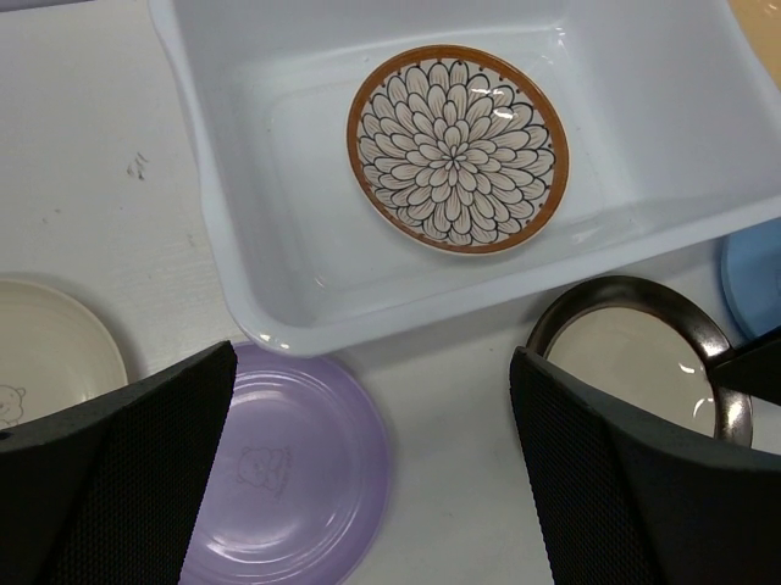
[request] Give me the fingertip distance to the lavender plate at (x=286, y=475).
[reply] 26.8 cm
